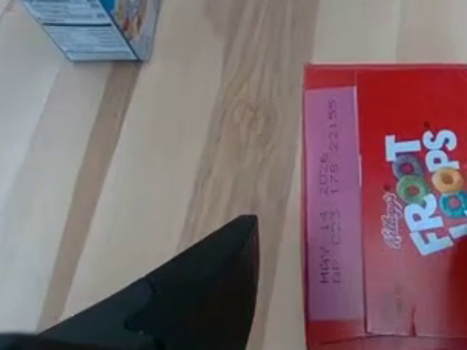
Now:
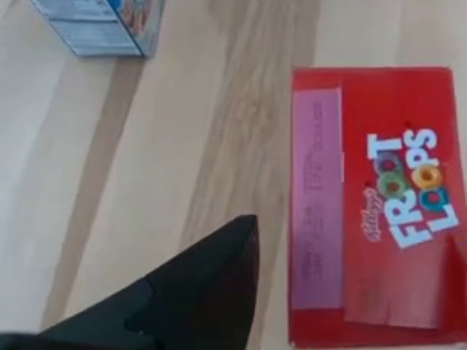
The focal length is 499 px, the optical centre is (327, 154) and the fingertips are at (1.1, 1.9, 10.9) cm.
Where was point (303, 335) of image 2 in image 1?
[322, 347]
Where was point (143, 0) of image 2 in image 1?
[138, 3]
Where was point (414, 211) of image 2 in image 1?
[434, 216]
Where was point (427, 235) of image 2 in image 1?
[449, 242]
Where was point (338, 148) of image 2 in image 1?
[355, 149]
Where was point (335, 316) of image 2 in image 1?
[356, 327]
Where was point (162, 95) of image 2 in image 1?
[159, 101]
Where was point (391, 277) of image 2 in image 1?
[413, 286]
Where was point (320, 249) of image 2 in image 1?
[338, 256]
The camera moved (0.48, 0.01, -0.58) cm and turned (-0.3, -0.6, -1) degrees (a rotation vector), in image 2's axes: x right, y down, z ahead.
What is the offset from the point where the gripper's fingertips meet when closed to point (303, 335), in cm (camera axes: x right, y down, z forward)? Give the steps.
Same point in image 1: (322, 347)
Lens distortion: small
Corrected for the turn = (322, 347) rotated by (0.3, 0.6, 1) degrees = (324, 344)
Disparity in x = 324 − 303 = 21 px
Pixels from centre = 324 − 327 = -3 px
Depth = (focal length × move right − pixels from centre × move ahead) ÷ disparity = (499 × 0.48 − (-3) × (-0.58)) ÷ 21 = (239.52 − 1.74) ÷ 21 = 237.78 ÷ 21 = 11.3 cm
Right of the camera = (x − centre x) × depth ÷ focal length = (303 − 327) × 11.3 ÷ 499 = -0.5 cm
Down from the camera = (y − centre y) × depth ÷ focal length = (335 − 154) × 11.3 ÷ 499 = 4.1 cm
Offset = (right, down, depth) − fingertips = (-0.5, 4.1, 11.3) − (1.1, 1.9, 10.9) = (-1.6, 2.2, 0.4) cm
Would closing now pinch that exact spot? no
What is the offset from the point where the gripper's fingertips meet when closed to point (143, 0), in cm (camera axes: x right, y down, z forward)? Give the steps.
Same point in image 1: (138, 3)
Lens distortion: small
Corrected for the turn = (138, 3) rotated by (0.3, 0.6, 1) degrees = (146, -2)
Disparity in x = 146 − 143 = 3 px, too small to triangulate
Depth by eye ≈ 26.1 cm
Right of the camera = (x − centre x) × depth ÷ focal length = (143 − 327) × 26.1 ÷ 499 = -9.6 cm
Down from the camera = (y − centre y) × depth ÷ focal length = (0 − 154) × 26.1 ÷ 499 = -8.1 cm
Offset = (right, down, depth) − fingertips = (-9.6, -8.1, 26.1) − (1.1, 1.9, 10.9) = (-10.7, -10.0, 15.2) cm
Would closing now pinch that exact spot? no
